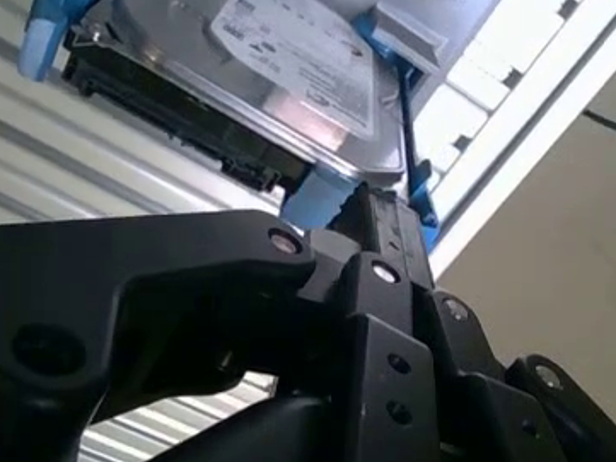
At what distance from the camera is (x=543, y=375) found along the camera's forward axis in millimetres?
108

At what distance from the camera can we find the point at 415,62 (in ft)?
0.923

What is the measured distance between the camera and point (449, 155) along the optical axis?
348 mm

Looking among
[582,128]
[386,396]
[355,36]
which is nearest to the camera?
[386,396]

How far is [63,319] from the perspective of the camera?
7.4 centimetres

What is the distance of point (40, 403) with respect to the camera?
64 millimetres

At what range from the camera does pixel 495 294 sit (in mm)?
1368

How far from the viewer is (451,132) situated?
13.44 inches

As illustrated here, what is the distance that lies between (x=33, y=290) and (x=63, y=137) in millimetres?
298

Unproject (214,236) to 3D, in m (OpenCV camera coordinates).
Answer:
(-0.014, 0.001, 0.101)

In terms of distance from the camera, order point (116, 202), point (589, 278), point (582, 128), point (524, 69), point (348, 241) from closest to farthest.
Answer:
1. point (348, 241)
2. point (524, 69)
3. point (116, 202)
4. point (582, 128)
5. point (589, 278)

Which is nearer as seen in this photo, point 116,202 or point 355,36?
point 355,36

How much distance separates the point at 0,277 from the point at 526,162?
1.020ft

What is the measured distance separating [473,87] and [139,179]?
17.9 centimetres

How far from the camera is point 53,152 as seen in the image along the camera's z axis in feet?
1.175

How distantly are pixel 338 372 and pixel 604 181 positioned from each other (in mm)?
1273

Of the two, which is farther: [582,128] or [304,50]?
[582,128]

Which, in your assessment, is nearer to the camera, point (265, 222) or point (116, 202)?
point (265, 222)

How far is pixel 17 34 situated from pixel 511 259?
1.146 m

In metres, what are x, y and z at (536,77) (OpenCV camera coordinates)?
(0.112, -0.075, 0.325)

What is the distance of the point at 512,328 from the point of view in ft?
4.623

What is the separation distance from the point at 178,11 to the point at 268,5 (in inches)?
2.20

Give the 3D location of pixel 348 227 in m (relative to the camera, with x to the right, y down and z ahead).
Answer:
(0.009, -0.001, 0.150)
